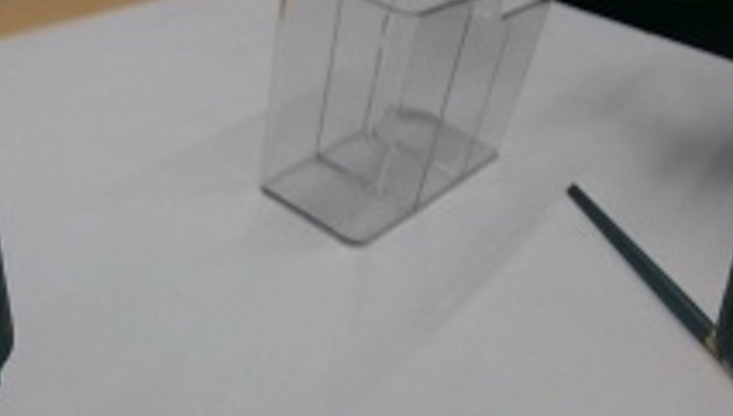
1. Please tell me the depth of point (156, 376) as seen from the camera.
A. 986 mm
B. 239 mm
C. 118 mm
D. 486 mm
B
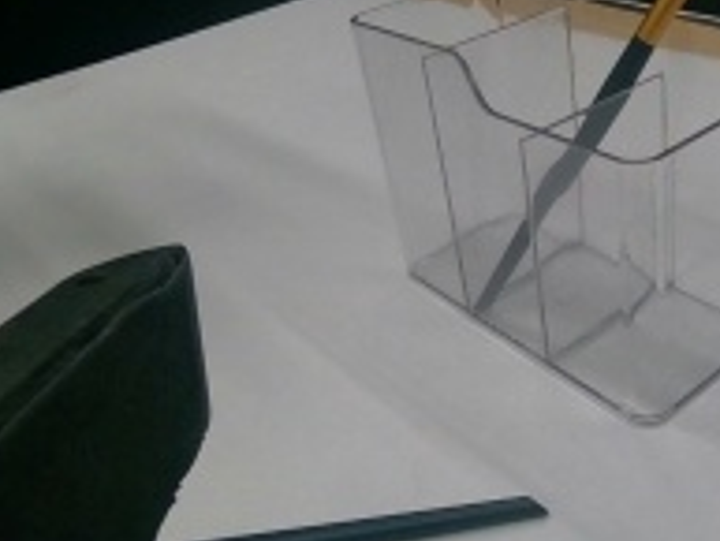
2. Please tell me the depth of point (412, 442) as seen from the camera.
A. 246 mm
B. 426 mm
A
